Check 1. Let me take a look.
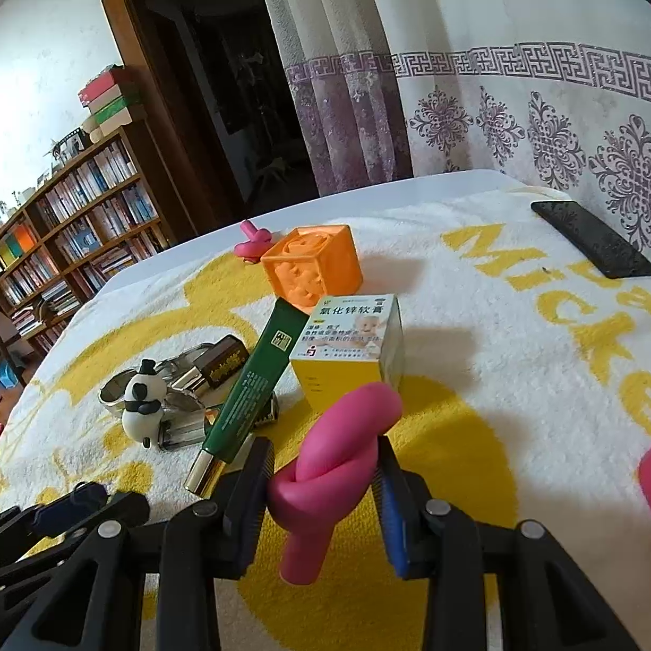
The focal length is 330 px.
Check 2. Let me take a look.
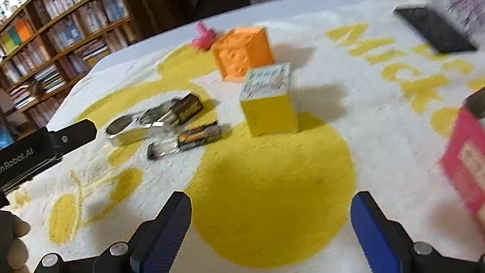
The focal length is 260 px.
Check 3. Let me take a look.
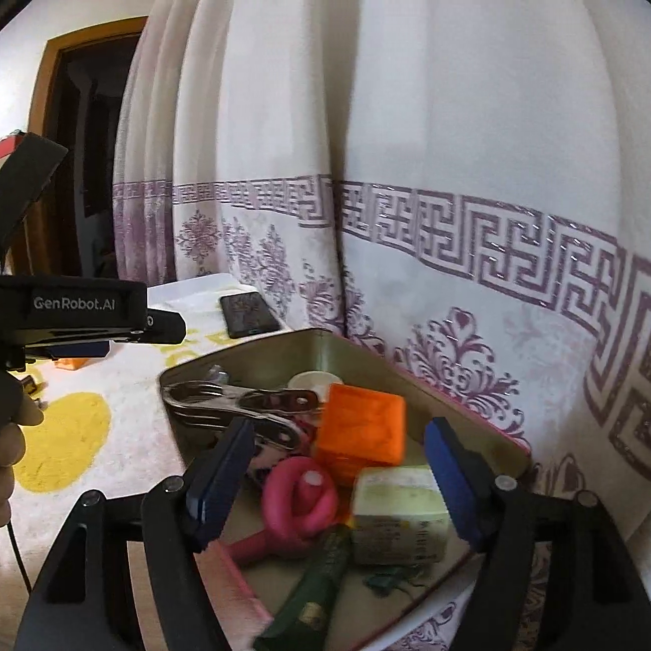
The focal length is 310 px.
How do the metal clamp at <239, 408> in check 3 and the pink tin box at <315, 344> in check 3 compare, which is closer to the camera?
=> The metal clamp is in front.
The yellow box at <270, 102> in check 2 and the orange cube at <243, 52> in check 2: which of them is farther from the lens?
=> The orange cube is farther.
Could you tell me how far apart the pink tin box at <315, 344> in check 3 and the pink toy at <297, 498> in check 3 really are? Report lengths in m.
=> I get 0.185m.
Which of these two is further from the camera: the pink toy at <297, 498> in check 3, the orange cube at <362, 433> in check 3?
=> That's the orange cube.
